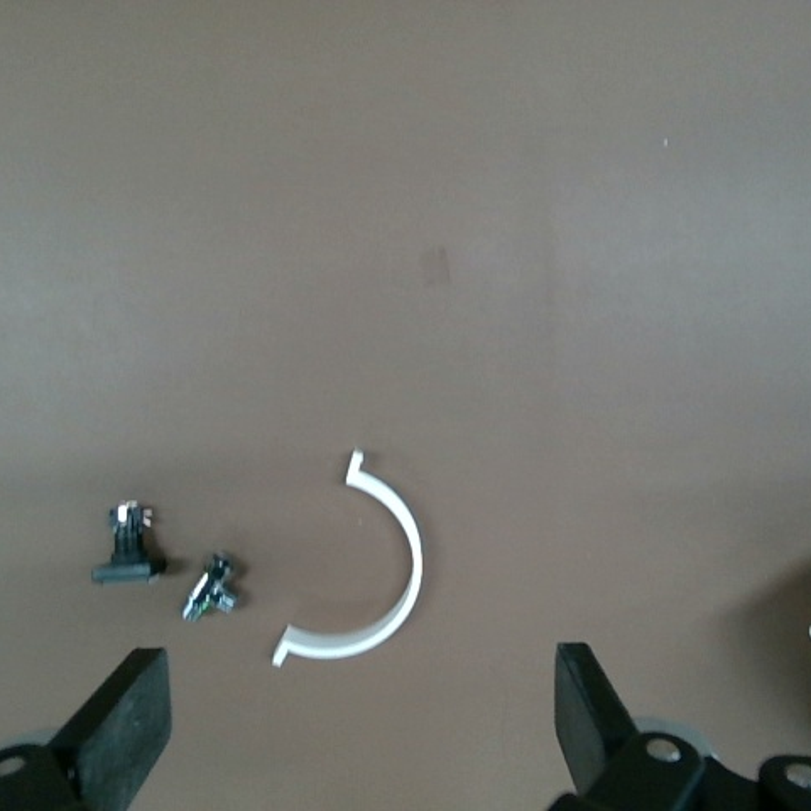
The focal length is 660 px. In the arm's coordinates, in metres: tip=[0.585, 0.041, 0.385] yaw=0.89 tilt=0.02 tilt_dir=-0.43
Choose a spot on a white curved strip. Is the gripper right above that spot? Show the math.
White curved strip: at (306, 642)
Where the gripper would land: (393, 437)
Offset right in the picture ≈ -0.078 m
Offset up in the picture ≈ -0.177 m
Picture right, in the arm's axes = (cos(yaw), sin(yaw)) = (cos(0.89), sin(0.89)) = (0.629, 0.777)
Picture up, in the arm's axes = (-sin(yaw), cos(yaw)) = (-0.777, 0.629)
Move = offset right * picture right + offset up * picture up = -0.078 * (0.629, 0.777) + (-0.177) * (-0.777, 0.629) = (0.088, -0.172) m
Goal = tip + move = (0.585, 0.041) + (0.088, -0.172) = (0.673, -0.131) m
Distance to move = sqrt(0.088^2 + (-0.172)^2) = 0.193 m
Lined up (within 0.02 m)? 0.193 >= 0.02, so no
